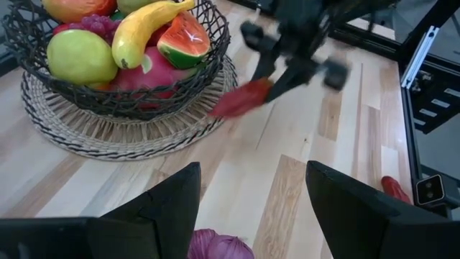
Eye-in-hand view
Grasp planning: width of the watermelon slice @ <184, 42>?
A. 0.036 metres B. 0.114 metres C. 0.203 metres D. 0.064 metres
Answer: D
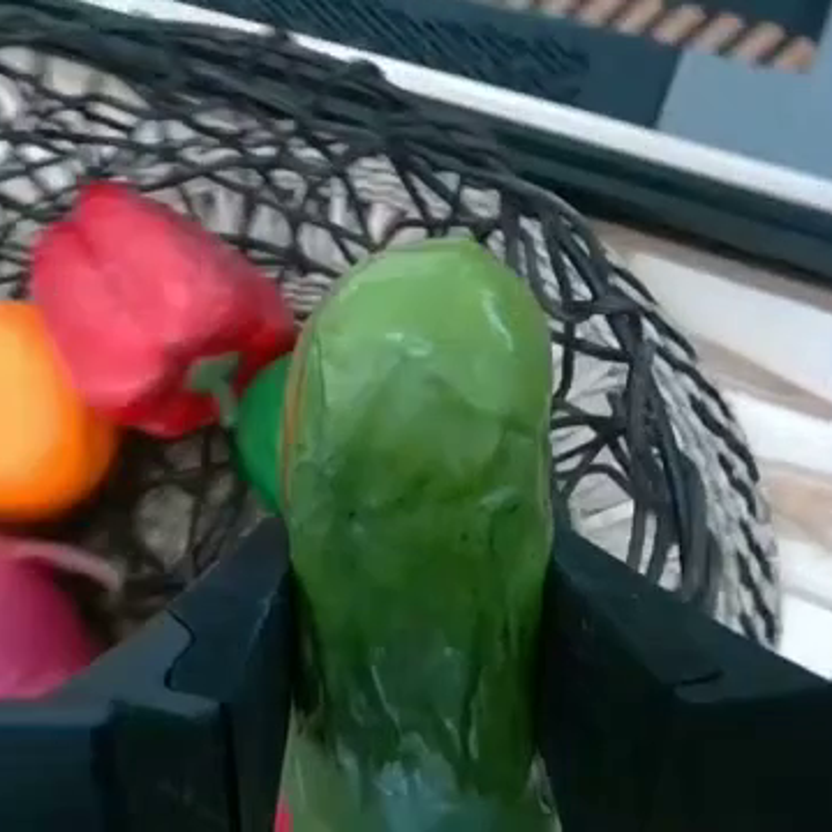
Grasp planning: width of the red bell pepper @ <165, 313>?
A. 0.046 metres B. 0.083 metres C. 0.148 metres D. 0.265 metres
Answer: B
